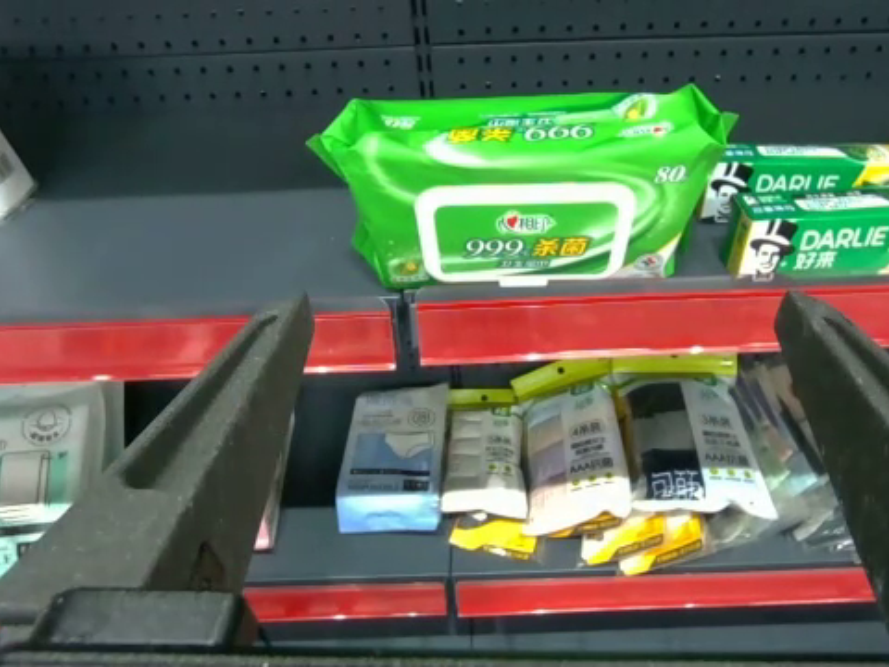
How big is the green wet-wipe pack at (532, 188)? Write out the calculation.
True size ≈ 18.3 cm
Endpoints: (355, 196), (706, 181)
Size in pixels = sqrt((706 - 355)^2 + (196 - 181)^2) = 351 px
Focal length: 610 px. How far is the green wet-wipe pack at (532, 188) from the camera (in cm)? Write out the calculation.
Depth = focal length * true size / size in pixels = 610 * 18.3 / 351 = 31.8 cm
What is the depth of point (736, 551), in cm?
71.0
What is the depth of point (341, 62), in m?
0.555
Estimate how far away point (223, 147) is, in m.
0.532
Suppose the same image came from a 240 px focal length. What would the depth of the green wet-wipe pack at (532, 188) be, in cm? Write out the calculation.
Depth = focal length * true size / size in pixels = 240 * 18.3 / 351 = 12.5 cm
